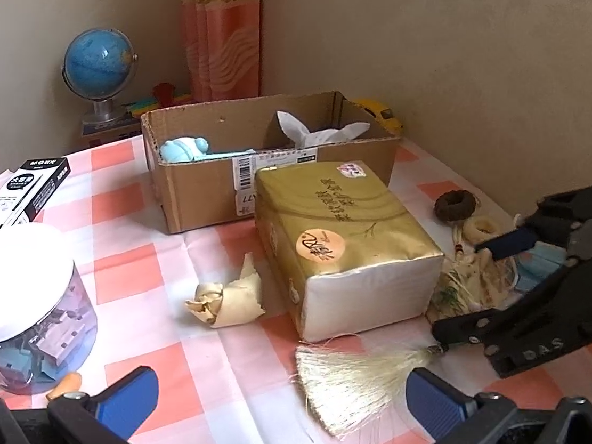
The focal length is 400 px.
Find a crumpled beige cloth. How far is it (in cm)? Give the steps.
Pixel: (227, 300)
Edges: (200, 320), (261, 280)
Apparent size = sqrt((261 - 200)^2 + (320 - 280)^2) = 73 px
Physical size: about 4.9 cm
Depth = focal length * physical size / apparent size = 400 * 4.9 / 73 = 26.8 cm
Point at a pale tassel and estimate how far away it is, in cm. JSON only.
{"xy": [350, 388], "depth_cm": 24.0}
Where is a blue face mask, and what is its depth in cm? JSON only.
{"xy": [536, 265], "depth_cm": 28.3}
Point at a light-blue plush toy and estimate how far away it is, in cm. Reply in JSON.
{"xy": [183, 148], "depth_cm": 36.0}
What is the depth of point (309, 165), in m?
0.320
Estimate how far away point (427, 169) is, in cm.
45.8
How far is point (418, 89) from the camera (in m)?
0.481
